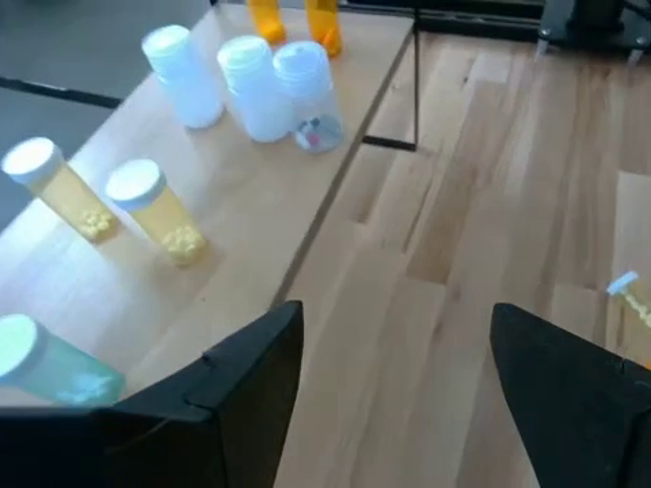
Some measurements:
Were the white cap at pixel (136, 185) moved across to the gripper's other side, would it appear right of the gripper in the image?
Yes.
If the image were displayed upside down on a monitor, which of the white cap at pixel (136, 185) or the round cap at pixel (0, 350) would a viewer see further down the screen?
The white cap.
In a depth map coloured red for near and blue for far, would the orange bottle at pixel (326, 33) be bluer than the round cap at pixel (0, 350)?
Yes.
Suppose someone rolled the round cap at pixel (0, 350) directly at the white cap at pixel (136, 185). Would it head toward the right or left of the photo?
Right.
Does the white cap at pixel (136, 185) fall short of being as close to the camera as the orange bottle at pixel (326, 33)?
No.
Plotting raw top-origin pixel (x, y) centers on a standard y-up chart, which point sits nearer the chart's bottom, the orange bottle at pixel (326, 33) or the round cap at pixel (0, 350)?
The orange bottle.
